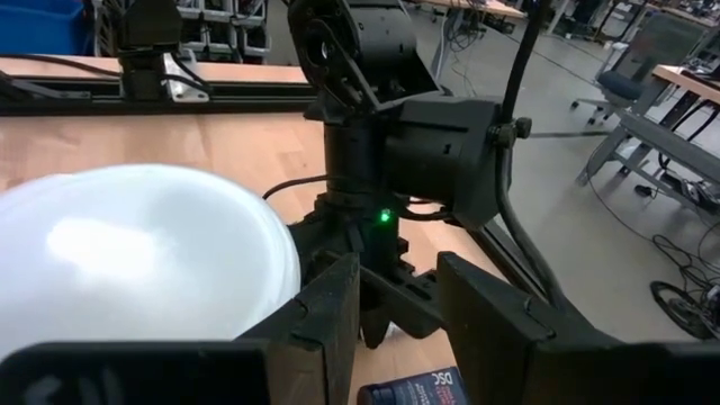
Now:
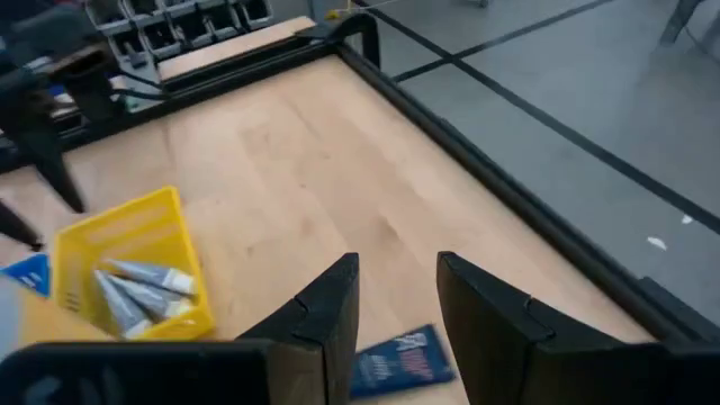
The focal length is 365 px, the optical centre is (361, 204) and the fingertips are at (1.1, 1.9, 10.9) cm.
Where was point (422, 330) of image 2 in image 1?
[448, 370]
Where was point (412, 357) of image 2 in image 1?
[443, 391]
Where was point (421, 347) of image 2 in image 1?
[449, 384]
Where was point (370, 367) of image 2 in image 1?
[416, 394]
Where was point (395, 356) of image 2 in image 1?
[432, 388]
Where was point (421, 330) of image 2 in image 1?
[447, 370]
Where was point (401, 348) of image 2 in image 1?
[435, 383]
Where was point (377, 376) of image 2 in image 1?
[422, 402]
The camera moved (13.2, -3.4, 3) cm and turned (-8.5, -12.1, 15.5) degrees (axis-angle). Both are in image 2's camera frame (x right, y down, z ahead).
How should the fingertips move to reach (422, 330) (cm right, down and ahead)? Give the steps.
Same point in image 1: (448, 370)
Lens distortion: small
With the camera's turn undone = (448, 370) rotated by (8.5, 12.1, -15.5) degrees = (564, 280)
Shift in x = 564 - 422 = 142 px
Pixels from centre = 564 - 361 = 203 px
Depth = (focal length × move right - pixels from centre × move ahead) / shift = (365 × 13.2 - 203 × 3) / 142 = (4818 - 609) / 142 = 4209 / 142 = 29.6 cm
Right of the camera = (x - centre x) × depth / focal length = (422 - 361) × 29.6 / 365 = 4.9 cm
Down from the camera = (y - centre y) × depth / focal length = (330 - 204) × 29.6 / 365 = 10.2 cm
From the fingertips = (right, down, depth) - fingertips = (4.9, 10.2, 29.6) - (1.1, 1.9, 10.9) = (3.8, 8.3, 18.7) cm
Between the fingers? no
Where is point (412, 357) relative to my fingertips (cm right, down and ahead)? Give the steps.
Same point in image 1: (443, 391)
Lens distortion: small
With the camera's turn undone = (443, 391) rotated by (8.5, 12.1, -15.5) degrees = (563, 301)
Shift in x = 563 - 412 = 151 px
Pixels from centre = 563 - 361 = 202 px
Depth = (focal length × move right - pixels from centre × move ahead) / shift = (365 × 13.2 - 202 × 3) / 151 = (4818 - 606) / 151 = 4212 / 151 = 27.9 cm
Right of the camera = (x - centre x) × depth / focal length = (412 - 361) × 27.9 / 365 = 3.9 cm
Down from the camera = (y - centre y) × depth / focal length = (357 - 204) × 27.9 / 365 = 11.7 cm
From the fingertips = (right, down, depth) - fingertips = (3.9, 11.7, 27.9) - (1.1, 1.9, 10.9) = (2.8, 9.8, 17.0) cm
Between the fingers? no
